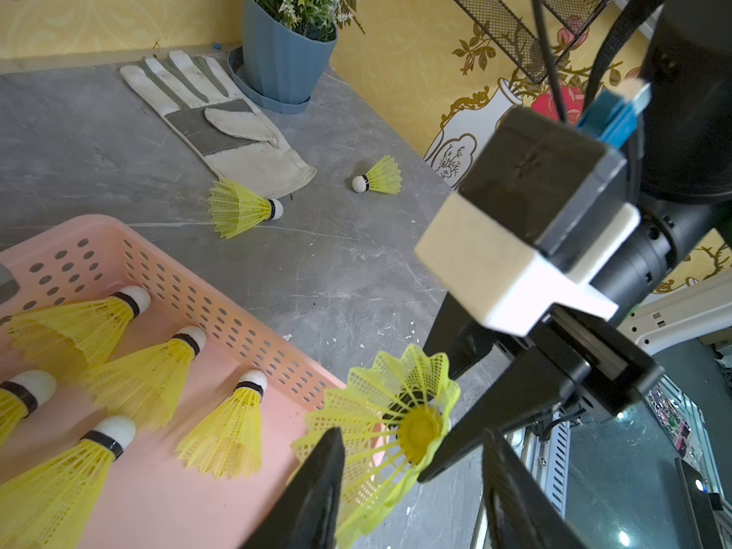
Operator: whats closer to the camera the glove @ (187, 87) or the shuttlecock @ (221, 447)
(A) the glove
(B) the shuttlecock
Robot: (B) the shuttlecock
Operator: The glove @ (187, 87) — real length?
(A) 46.1 cm
(B) 13.5 cm
(C) 7.3 cm
(D) 25.0 cm
Robot: (D) 25.0 cm
Operator: Find the depth of the potted plant @ (289, 29).
(A) 42.6 cm
(B) 91.5 cm
(C) 196.4 cm
(D) 19.8 cm
Robot: (A) 42.6 cm
Operator: depth of the pink storage box @ (166, 511)
(A) 14.9 cm
(B) 62.2 cm
(C) 24.0 cm
(D) 38.6 cm
Robot: (C) 24.0 cm
